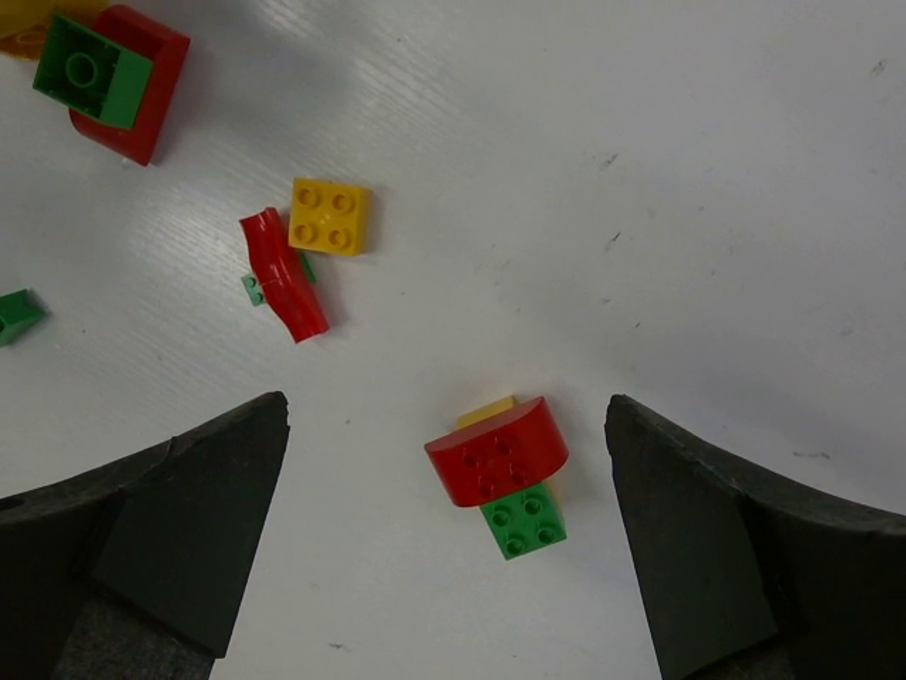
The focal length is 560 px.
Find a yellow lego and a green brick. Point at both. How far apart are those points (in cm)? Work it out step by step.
Yellow lego: pixel (329, 216), depth ~ 25.2 cm
Green brick: pixel (95, 77), depth ~ 22.4 cm
Offset across the image ~ 10.2 cm
Depth offset = 25.2 - 22.4 = 2.8 cm
Total distance = sqrt(offset across the image**2 + depth offset**2) = sqrt(10.2**2 + 2.8**2) = 10.6 cm
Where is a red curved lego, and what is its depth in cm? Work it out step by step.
Location: (499, 456)
Edge pixels: (442, 479), (557, 431)
Size in pixels = sqrt((557 - 442)**2 + (479 - 431)**2) = 125 px
Real size ~ 5.8 cm
Distance from the camera = focal length * real size / size in pixels = 560 * 5.8 / 125 = 26.0 cm
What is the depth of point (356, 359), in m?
0.29
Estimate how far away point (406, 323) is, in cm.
28.0
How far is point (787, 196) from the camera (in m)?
0.25
